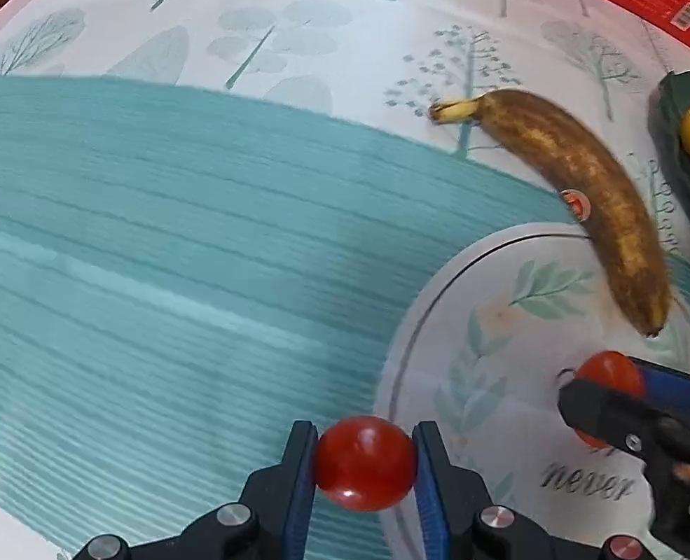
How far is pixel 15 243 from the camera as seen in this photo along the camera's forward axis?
0.170 meters

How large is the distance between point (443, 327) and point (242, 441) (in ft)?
0.298

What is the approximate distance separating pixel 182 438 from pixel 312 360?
5.9 centimetres

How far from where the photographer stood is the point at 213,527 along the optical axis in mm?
70

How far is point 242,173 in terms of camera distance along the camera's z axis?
0.629ft

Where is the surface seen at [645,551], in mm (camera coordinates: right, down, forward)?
(57, 49, 54)

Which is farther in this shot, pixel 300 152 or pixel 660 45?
pixel 660 45

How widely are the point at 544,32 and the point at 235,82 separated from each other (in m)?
0.234

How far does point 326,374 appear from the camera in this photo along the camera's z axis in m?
0.160

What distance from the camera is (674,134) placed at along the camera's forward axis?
0.203 metres

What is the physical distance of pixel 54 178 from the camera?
0.185 metres

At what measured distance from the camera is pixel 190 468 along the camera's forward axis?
142mm

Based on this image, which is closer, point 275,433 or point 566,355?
point 275,433

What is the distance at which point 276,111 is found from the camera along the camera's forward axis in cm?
20.8

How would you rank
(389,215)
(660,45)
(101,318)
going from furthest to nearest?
(660,45), (389,215), (101,318)

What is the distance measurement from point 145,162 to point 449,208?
148 millimetres

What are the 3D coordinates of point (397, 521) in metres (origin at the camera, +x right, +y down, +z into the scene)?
(0.019, 0.089, 0.141)

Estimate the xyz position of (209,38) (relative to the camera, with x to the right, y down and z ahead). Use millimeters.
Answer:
(-85, -153, 230)

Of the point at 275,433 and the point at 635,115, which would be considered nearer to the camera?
the point at 275,433

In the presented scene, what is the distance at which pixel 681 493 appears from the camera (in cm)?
6.3

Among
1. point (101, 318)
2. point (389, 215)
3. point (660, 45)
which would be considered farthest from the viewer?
point (660, 45)

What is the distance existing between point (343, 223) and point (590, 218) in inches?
4.63

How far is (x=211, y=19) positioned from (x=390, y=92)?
13.5cm
